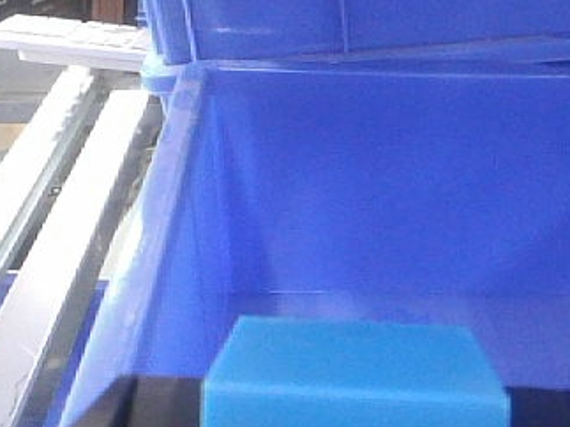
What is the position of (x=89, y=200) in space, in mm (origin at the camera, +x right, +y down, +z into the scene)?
(-150, -10, 680)

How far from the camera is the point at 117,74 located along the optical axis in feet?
3.198

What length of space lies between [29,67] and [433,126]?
2.019 feet

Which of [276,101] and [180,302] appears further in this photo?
[276,101]

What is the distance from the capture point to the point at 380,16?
562 millimetres

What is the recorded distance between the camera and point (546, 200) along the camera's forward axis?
1.911 feet

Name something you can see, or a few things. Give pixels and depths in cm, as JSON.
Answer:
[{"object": "blue bin", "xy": [450, 191], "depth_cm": 58.1}]

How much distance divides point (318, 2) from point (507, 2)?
12.1 cm

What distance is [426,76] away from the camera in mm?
550

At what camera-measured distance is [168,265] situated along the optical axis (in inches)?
14.55

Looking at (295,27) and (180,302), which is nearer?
(180,302)

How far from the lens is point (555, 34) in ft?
1.872

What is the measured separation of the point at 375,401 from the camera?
9.3cm

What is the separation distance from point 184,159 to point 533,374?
0.262m

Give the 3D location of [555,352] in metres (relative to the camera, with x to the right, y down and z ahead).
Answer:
(0.176, 0.090, 0.561)

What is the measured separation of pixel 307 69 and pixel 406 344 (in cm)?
46.1

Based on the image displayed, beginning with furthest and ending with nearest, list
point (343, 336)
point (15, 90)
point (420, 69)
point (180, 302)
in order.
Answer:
point (15, 90) → point (420, 69) → point (180, 302) → point (343, 336)

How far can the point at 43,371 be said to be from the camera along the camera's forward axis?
51.7 centimetres
